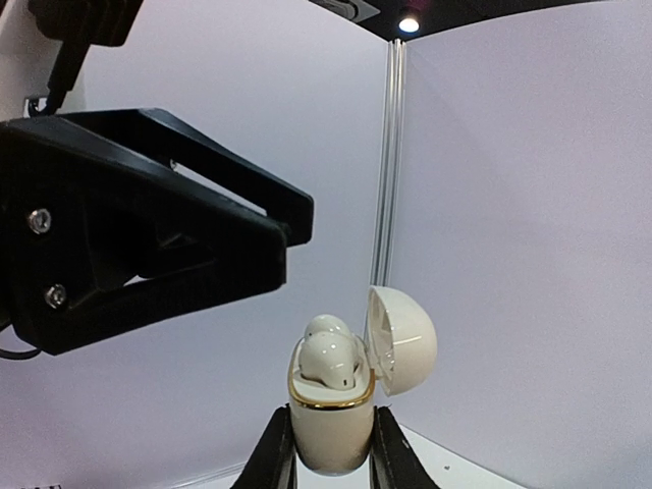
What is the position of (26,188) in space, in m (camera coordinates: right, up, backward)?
(-0.073, 0.013, -0.061)

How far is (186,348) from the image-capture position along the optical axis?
1.759ft

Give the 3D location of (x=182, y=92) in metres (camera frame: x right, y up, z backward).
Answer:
(-0.225, 0.235, -0.474)

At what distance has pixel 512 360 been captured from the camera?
56.2 centimetres

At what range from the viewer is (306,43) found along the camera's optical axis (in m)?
0.600

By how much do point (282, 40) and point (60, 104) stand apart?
0.581 m

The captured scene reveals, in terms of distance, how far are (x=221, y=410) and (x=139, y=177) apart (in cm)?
63.8

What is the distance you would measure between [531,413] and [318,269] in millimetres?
511

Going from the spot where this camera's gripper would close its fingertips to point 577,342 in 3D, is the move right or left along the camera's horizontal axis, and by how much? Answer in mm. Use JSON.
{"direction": "right", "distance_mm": 422}

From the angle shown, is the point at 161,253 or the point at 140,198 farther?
the point at 161,253

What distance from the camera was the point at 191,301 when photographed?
0.264 feet

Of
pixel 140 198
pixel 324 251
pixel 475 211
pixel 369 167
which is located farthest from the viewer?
pixel 369 167

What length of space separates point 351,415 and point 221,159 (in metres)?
0.085

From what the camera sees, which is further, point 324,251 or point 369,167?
point 369,167

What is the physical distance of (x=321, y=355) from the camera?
0.262ft

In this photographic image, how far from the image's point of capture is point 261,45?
21.35 inches

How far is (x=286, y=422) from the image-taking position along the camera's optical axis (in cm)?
8.1

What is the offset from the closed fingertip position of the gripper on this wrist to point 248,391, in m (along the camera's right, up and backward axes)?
(-0.156, -0.235, -0.530)

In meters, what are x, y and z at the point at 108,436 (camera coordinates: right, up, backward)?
(-0.372, -0.327, -0.445)

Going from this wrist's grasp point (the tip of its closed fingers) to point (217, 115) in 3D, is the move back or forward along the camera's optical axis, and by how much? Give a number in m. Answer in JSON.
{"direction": "forward", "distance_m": 0.425}

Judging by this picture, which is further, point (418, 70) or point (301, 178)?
point (418, 70)

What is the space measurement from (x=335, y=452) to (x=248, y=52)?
0.610 meters

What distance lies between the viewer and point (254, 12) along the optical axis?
1.707 ft

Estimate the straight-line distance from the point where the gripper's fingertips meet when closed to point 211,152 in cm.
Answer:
9.2

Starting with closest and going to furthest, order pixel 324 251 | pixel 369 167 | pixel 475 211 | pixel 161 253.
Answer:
pixel 161 253
pixel 475 211
pixel 324 251
pixel 369 167

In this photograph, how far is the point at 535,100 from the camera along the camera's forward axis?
1.707 feet

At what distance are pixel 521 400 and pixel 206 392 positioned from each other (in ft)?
1.920
